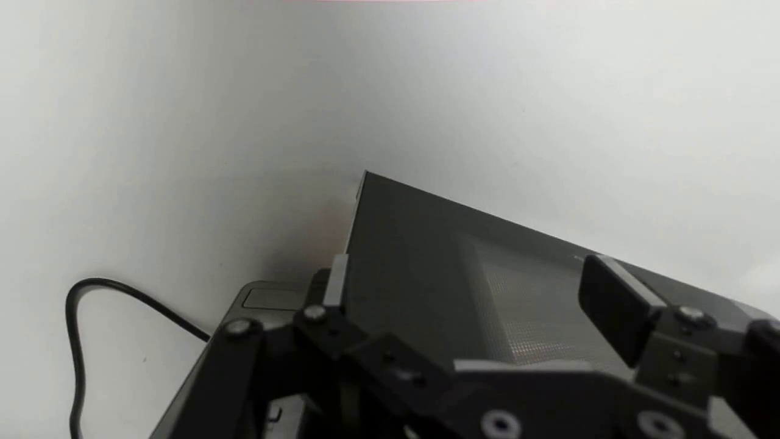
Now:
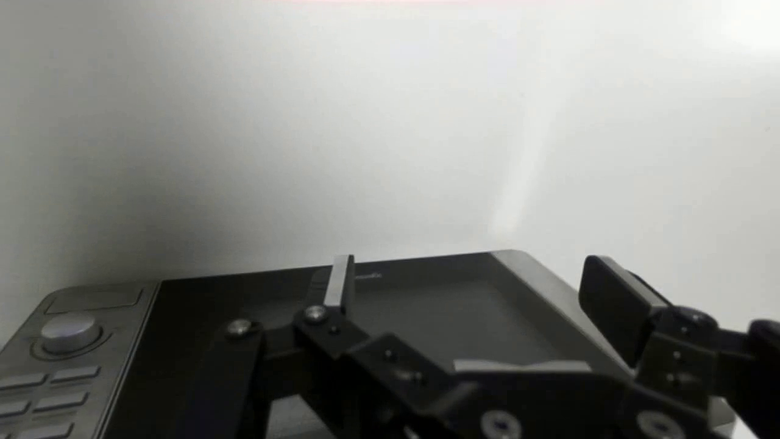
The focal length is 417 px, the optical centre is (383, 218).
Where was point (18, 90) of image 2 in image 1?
[241, 94]
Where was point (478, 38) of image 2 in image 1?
[762, 33]
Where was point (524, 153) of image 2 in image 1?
out of view
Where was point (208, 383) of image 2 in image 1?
on the gripper
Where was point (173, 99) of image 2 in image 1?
[375, 106]
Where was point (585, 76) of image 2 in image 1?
out of view
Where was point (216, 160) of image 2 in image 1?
[406, 171]
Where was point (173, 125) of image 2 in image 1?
[371, 133]
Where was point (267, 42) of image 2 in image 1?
[482, 44]
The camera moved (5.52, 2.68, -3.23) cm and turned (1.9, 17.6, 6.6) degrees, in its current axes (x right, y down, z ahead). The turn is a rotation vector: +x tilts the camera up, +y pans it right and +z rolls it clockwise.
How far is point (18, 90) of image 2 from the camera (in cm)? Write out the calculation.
In image 1: (241, 94)
Lens distortion: small
With the camera's turn undone = (241, 94) rotated by (-1.9, -17.6, -6.6) degrees = (62, 116)
Shift in x = 62 − 18 = 44 px
Pixels from centre = 62 − 383 = -321 px
Depth = (focal length × move right − pixels from centre × move ahead) / shift = (417 × 5.52 − (-321) × (-3.23)) / 44 = (2301.84 − 1036.83) / 44 = 1265.01 / 44 = 28.8 cm
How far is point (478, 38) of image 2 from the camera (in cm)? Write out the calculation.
In image 1: (762, 33)
Lens distortion: small
With the camera's turn undone = (762, 33) rotated by (-1.9, -17.6, -6.6) degrees = (555, 53)
Shift in x = 555 − 478 = 77 px
Pixels from centre = 555 − 383 = 172 px
Depth = (focal length × move right − pixels from centre × move ahead) / shift = (417 × 5.52 − 172 × (-3.23)) / 77 = (2301.84 − (-555.56)) / 77 = 2857.4 / 77 = 37.1 cm
